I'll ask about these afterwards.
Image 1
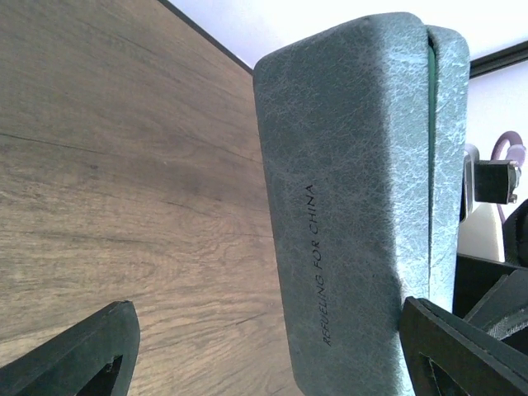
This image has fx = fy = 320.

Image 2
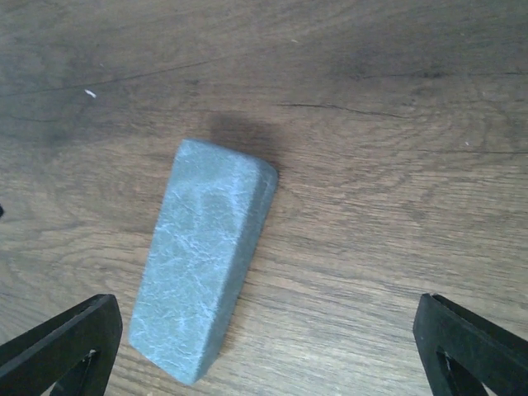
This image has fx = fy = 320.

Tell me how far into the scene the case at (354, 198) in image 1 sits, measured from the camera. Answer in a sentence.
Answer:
The range from the camera to the case at (354, 198) in image 1 is 3.7 inches.
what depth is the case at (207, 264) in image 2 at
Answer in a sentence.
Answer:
Seen from the camera, the case at (207, 264) in image 2 lies at a depth of 8.2 inches.
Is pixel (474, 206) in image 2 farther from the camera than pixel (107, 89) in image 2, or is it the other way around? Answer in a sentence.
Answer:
Between pixel (474, 206) in image 2 and pixel (107, 89) in image 2, the one lying at greater depth is pixel (107, 89) in image 2.
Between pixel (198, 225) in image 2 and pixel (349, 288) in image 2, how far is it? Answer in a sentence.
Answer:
The actual distance between pixel (349, 288) in image 2 and pixel (198, 225) in image 2 is close to 4.1 inches.
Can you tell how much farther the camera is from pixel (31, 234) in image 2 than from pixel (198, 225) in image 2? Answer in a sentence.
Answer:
Along the optical axis, pixel (31, 234) in image 2 is offset behind pixel (198, 225) in image 2 by 5.3 inches.
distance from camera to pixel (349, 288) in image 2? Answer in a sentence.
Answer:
The distance between the camera and pixel (349, 288) in image 2 comes out to 8.0 inches.
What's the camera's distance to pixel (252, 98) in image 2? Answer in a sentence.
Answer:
Pixel (252, 98) in image 2 has a depth from the camera of 9.2 inches.
